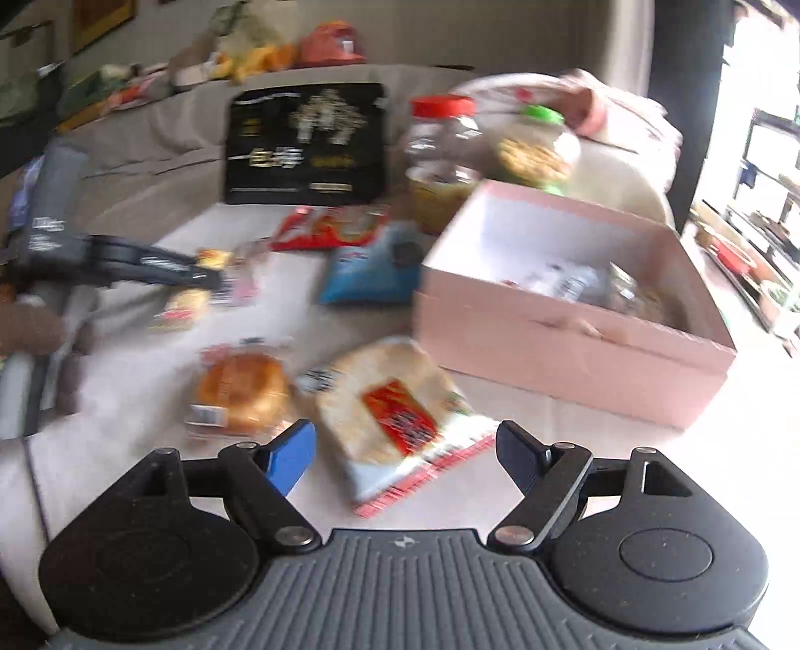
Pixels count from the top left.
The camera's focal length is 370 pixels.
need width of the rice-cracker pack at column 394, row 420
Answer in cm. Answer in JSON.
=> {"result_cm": 7.1}
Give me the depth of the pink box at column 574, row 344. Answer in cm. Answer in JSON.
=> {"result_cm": 18.5}
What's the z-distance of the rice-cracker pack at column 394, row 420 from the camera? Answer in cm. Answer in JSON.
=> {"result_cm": 18.6}
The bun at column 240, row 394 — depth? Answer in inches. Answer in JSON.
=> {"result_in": 7.6}
